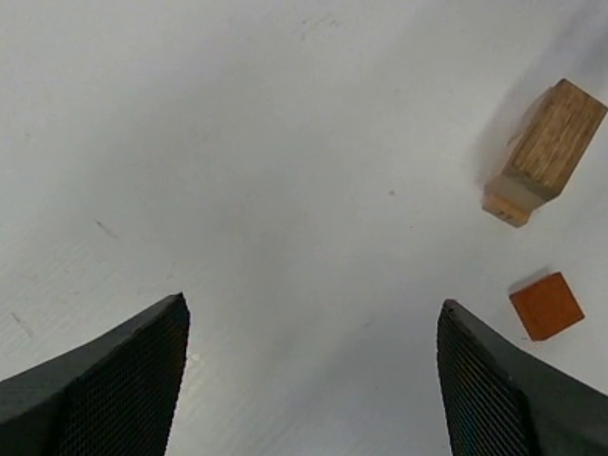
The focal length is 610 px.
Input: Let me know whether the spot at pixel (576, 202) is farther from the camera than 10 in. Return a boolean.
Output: True
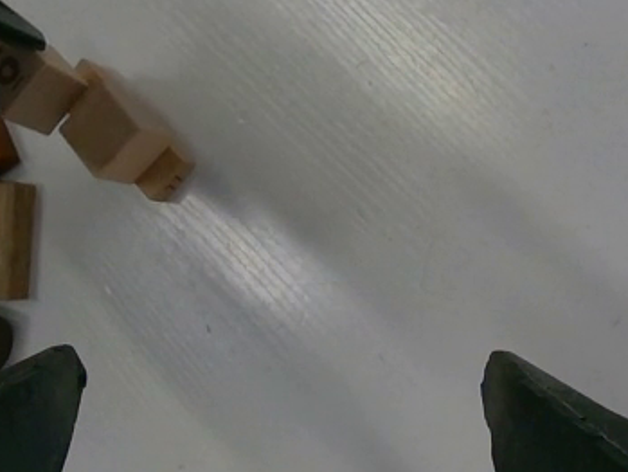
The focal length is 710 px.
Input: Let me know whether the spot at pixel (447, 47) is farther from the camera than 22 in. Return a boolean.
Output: False
